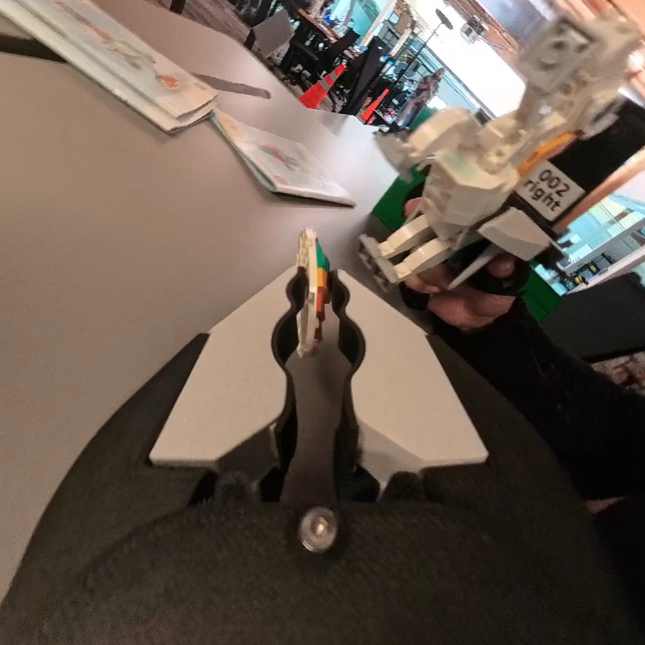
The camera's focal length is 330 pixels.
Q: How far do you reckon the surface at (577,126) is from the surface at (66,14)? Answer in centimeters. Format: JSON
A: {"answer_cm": 38.9}
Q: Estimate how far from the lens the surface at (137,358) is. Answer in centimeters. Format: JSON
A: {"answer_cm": 14.7}
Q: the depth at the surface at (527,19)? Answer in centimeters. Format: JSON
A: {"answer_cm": 417.4}
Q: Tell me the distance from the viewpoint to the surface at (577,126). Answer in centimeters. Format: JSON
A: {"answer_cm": 13.1}
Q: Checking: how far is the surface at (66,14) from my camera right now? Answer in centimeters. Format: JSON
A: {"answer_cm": 26.3}
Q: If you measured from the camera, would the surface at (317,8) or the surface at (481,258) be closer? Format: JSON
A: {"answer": "surface at (481,258)"}
